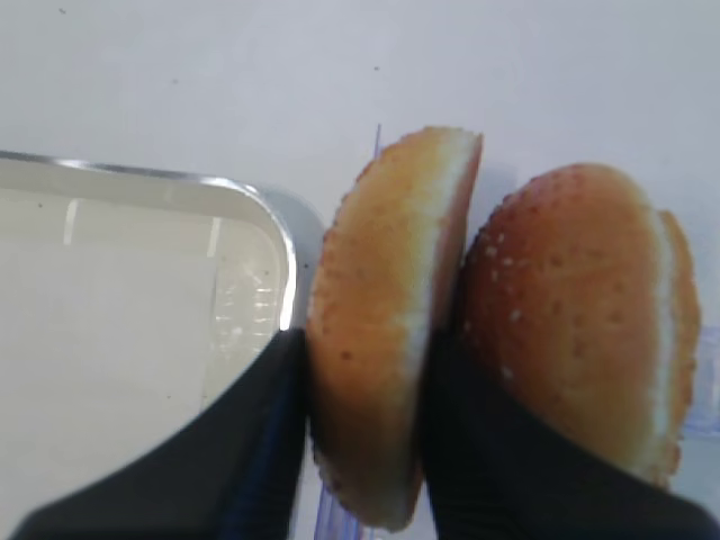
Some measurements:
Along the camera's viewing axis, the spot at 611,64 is 0.188 m out.
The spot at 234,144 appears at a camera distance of 0.207 m.
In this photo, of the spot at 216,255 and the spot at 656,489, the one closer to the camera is the spot at 656,489.
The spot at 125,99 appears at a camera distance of 0.213 m.
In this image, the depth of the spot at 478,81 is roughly 0.198 m.
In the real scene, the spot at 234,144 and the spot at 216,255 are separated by 0.043 m, point to point.
